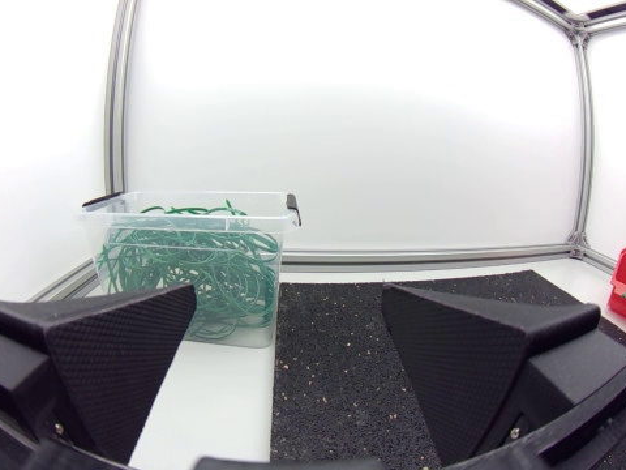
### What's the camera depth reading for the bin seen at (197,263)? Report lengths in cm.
30.8 centimetres

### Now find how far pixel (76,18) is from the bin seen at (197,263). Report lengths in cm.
51.5 centimetres

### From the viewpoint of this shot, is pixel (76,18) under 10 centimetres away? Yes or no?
no

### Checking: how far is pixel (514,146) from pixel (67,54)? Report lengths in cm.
102.6 centimetres

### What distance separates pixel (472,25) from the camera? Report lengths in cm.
53.2 centimetres

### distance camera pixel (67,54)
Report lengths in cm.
30.7 centimetres

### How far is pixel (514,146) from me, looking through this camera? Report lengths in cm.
63.0 centimetres

